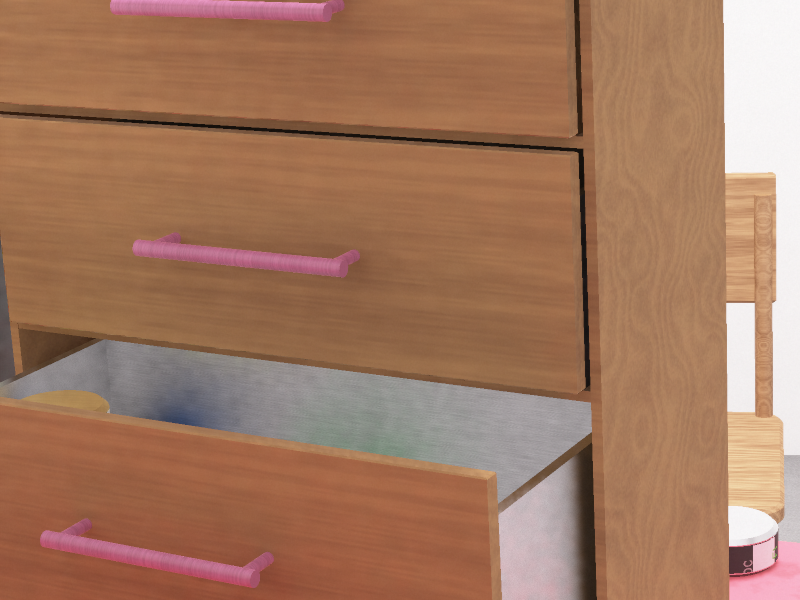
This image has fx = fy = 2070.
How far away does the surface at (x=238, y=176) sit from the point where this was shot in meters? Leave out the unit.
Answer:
1.35
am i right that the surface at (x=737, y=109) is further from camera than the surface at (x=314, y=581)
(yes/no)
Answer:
Yes
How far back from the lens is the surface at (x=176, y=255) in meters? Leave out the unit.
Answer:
1.35
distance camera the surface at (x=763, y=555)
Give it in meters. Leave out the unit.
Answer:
1.79
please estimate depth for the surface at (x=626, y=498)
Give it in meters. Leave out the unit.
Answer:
1.33
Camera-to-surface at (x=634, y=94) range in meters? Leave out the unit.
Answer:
1.28
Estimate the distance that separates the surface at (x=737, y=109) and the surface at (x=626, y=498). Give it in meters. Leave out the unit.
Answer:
2.96
